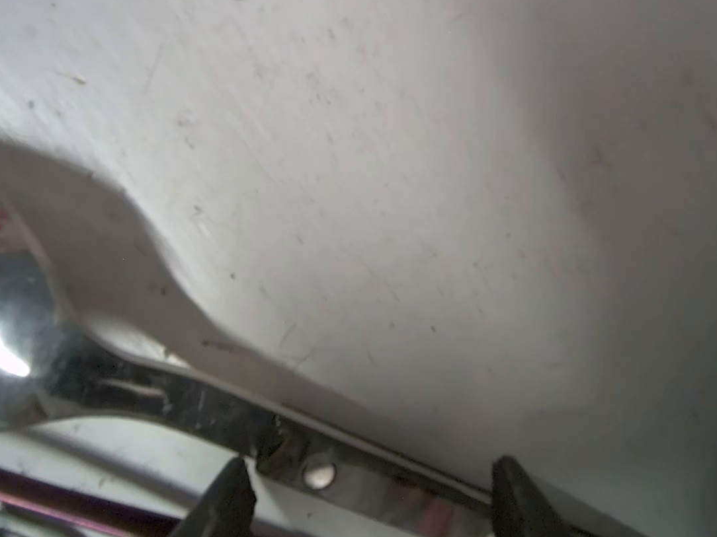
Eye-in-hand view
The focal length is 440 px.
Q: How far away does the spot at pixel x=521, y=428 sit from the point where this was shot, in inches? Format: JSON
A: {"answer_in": 4.5}
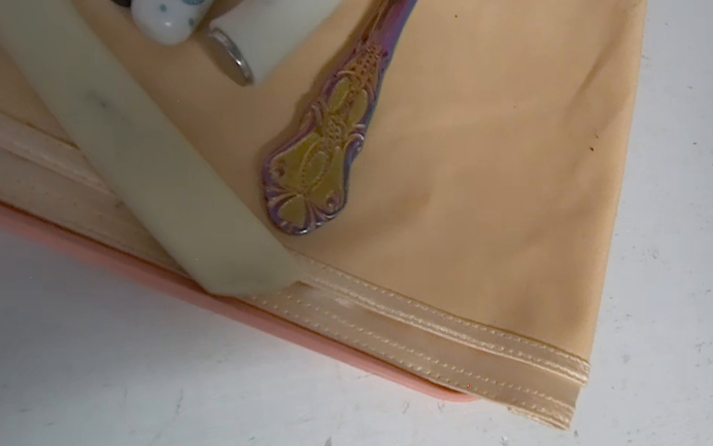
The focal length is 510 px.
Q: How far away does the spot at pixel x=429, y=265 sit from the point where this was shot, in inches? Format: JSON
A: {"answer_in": 7.0}
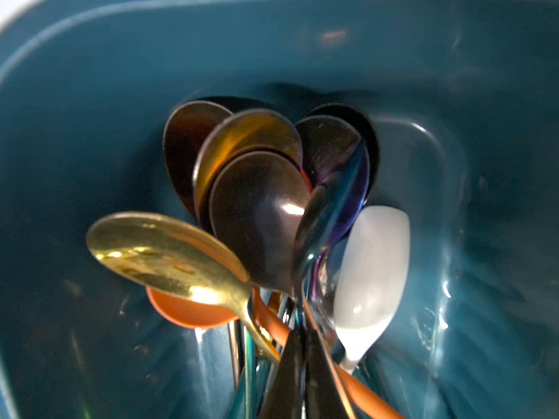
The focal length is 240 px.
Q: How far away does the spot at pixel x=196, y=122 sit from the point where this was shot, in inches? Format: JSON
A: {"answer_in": 2.9}
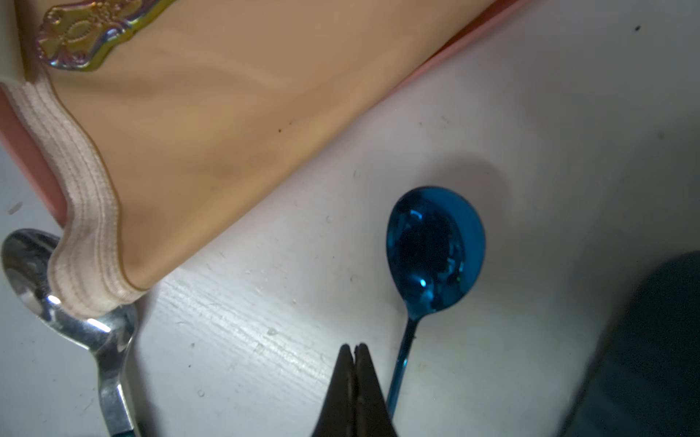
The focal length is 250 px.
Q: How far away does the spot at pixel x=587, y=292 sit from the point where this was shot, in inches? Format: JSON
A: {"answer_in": 5.2}
